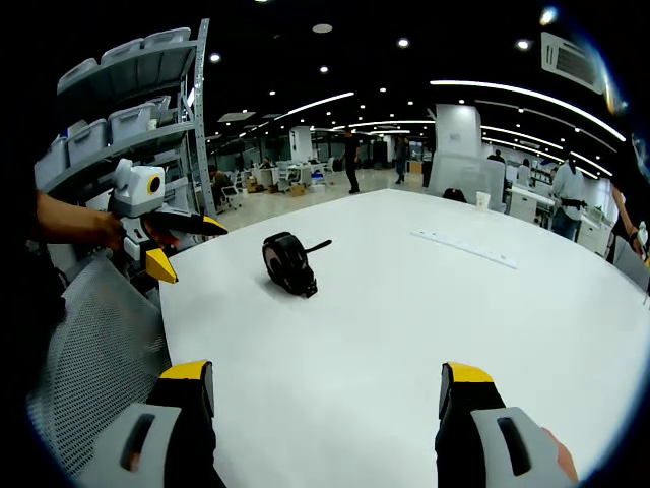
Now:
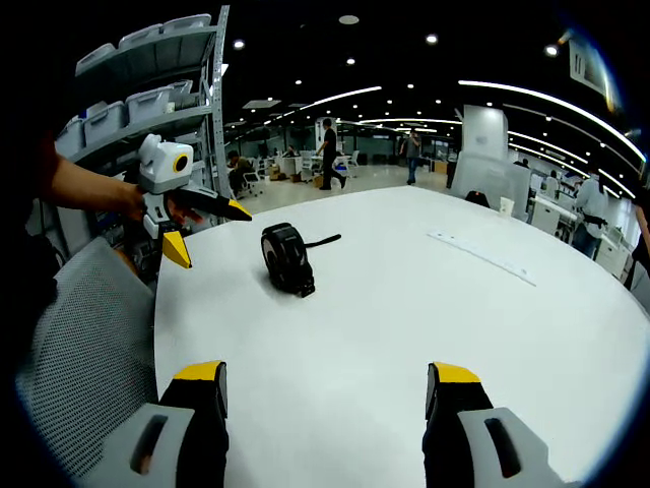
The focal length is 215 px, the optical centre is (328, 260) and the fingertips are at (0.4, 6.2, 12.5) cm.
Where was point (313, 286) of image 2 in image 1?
[315, 287]
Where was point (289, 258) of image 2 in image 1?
[293, 263]
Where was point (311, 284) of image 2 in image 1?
[314, 286]
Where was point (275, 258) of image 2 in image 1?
[279, 264]
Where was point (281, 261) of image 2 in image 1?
[286, 267]
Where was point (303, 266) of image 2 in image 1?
[304, 270]
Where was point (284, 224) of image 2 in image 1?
[284, 233]
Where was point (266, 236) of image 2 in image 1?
[269, 245]
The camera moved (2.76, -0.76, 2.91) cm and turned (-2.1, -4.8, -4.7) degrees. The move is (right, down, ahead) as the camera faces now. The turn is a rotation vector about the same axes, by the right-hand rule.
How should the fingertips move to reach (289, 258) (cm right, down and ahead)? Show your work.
In image 1: (293, 263)
Lens distortion: small
With the camera's turn undone = (293, 263) rotated by (2.1, 4.8, 4.7) degrees = (311, 253)
Parallax in x = 311 - 289 = 22 px
Pixels from centre = 311 - 328 = -17 px
Depth = (focal length · move right - pixels from centre · move ahead) / parallax = (215 · 2.76 - (-17) · 2.91) / 22 = (593.4 - (-49.47)) / 22 = 642.87 / 22 = 29.2 cm
Right of the camera = (x - centre x) · depth / focal length = (289 - 328) · 29.2 / 215 = -5.3 cm
Down from the camera = (y - centre y) · depth / focal length = (258 - 260) · 29.2 / 215 = -0.3 cm
Offset = (right, down, depth) - fingertips = (-5.3, -0.3, 29.2) - (0.4, 6.2, 12.5) = (-5.7, -6.5, 16.7) cm
Between the fingers? no
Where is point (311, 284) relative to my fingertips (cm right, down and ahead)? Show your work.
In image 1: (314, 286)
Lens distortion: small
With the camera's turn undone = (314, 286) rotated by (2.1, 4.8, 4.7) degrees = (330, 278)
Parallax in x = 330 - 311 = 19 px
Pixels from centre = 330 - 328 = 2 px
Depth = (focal length · move right - pixels from centre · move ahead) / parallax = (215 · 2.76 - 2 · 2.91) / 19 = (593.4 - 5.82) / 19 = 587.58 / 19 = 30.9 cm
Right of the camera ≈ -2.4 cm
Down from the camera ≈ 3.6 cm
Offset = (right, down, depth) - fingertips = (-2.4, 3.6, 30.9) - (0.4, 6.2, 12.5) = (-2.8, -2.6, 18.4) cm
Between the fingers? no
